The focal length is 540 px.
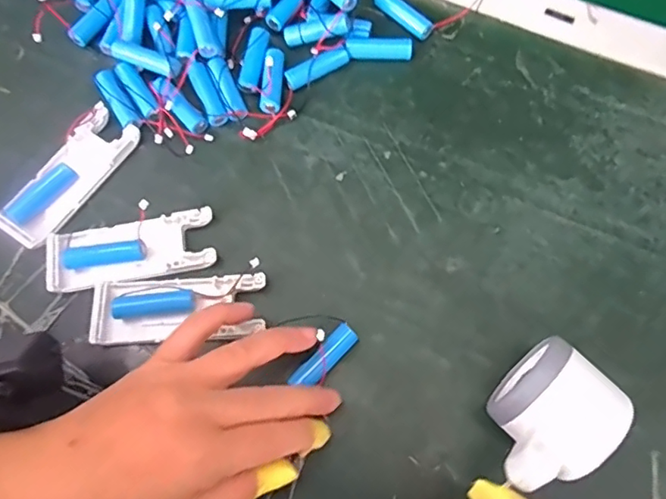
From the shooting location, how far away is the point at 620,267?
35.0 cm

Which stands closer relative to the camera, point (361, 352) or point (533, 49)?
point (361, 352)

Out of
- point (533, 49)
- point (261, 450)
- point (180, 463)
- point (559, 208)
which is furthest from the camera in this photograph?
point (533, 49)

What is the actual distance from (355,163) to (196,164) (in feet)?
0.370

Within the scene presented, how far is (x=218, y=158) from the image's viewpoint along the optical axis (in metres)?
0.389

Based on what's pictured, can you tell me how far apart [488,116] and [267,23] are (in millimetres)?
180

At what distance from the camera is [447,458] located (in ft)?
1.053

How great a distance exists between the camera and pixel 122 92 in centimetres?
39.3

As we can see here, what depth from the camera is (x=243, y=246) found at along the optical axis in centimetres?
36.5

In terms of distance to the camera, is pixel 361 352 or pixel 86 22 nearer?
pixel 361 352

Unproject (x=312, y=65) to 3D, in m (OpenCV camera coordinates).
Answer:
(-0.015, -0.135, 0.392)

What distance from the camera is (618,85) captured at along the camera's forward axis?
39.1cm

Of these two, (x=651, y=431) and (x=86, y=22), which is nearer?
(x=651, y=431)

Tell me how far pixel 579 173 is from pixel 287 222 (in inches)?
8.13

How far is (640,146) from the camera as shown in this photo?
1.225ft

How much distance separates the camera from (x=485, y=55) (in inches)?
15.86

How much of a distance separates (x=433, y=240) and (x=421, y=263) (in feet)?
0.061

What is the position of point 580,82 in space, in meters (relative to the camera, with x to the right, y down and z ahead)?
(0.186, -0.126, 0.394)

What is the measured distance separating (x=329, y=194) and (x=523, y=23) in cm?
20.7

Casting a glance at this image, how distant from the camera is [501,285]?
349 millimetres

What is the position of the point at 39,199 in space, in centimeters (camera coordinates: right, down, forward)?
(-19.6, -3.4, 36.9)

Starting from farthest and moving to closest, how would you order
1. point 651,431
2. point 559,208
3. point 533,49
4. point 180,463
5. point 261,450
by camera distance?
point 533,49
point 559,208
point 651,431
point 261,450
point 180,463

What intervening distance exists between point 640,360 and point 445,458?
0.447 ft
